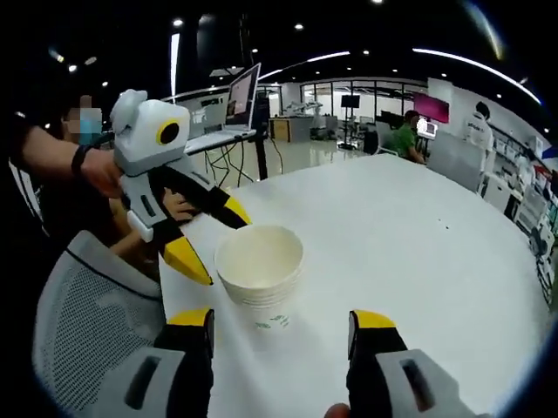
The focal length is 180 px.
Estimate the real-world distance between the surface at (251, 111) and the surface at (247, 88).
approx 13 cm
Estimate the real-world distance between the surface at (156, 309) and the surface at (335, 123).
approx 558 cm
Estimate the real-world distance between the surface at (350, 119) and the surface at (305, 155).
approx 211 cm
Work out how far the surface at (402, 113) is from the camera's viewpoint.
It's 338 cm away.
